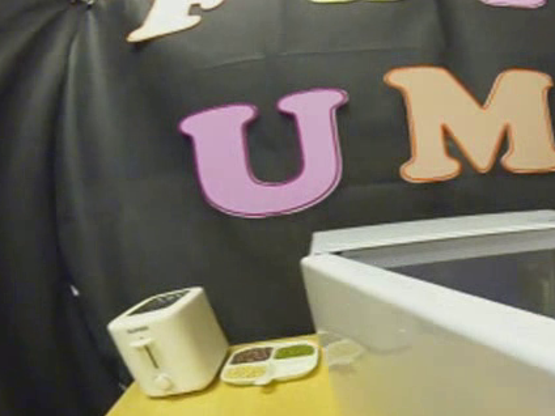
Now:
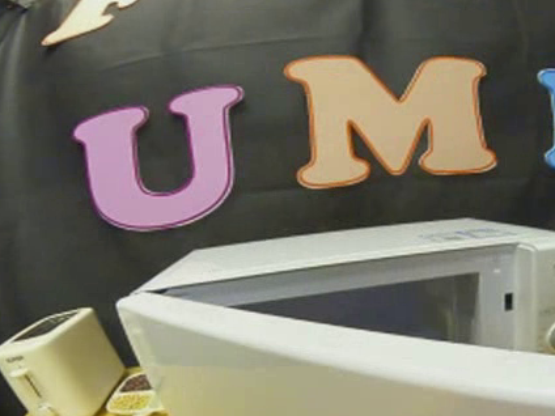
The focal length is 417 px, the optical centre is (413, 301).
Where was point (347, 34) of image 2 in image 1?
[431, 46]
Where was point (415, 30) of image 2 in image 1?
[489, 43]
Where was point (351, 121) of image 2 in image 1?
[444, 123]
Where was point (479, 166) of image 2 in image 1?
[551, 166]
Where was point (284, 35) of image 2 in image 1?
[377, 45]
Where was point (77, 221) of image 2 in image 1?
[184, 207]
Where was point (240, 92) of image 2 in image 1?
[344, 95]
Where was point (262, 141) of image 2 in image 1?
[366, 140]
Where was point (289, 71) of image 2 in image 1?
[388, 78]
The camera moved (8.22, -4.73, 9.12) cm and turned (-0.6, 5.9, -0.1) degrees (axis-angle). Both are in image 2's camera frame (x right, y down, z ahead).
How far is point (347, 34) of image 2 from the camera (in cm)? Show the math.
In image 1: (431, 46)
Lens distortion: too large to triangulate
Depth by eye ≈ 55.9 cm
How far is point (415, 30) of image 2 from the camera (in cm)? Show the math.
In image 1: (489, 43)
Lens distortion: too large to triangulate
Depth by eye ≈ 58.8 cm
